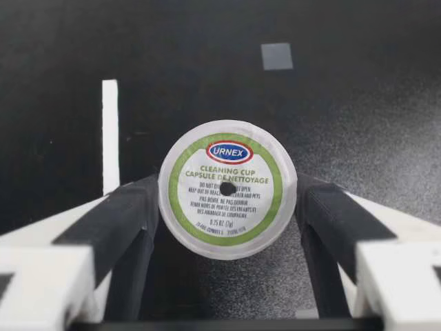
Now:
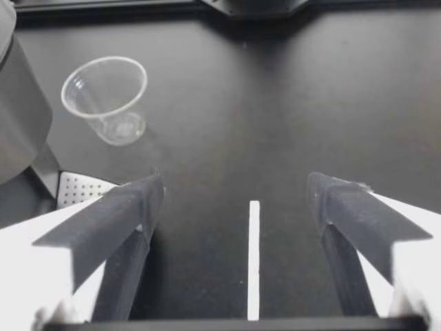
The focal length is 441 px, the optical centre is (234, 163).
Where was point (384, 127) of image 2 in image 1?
out of view
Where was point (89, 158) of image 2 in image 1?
out of view
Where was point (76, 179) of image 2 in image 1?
out of view
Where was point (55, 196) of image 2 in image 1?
out of view
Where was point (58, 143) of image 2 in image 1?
out of view
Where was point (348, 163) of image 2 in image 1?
[282, 19]
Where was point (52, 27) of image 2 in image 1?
out of view
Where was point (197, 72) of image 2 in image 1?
out of view
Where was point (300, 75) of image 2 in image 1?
out of view
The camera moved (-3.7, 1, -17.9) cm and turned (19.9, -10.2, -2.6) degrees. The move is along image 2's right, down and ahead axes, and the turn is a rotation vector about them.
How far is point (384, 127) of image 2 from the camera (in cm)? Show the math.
In image 1: out of view, so can't triangulate
Estimated depth ~ 49.1 cm
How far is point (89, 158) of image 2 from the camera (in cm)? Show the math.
In image 1: out of view, so can't triangulate
Estimated depth ~ 50.4 cm
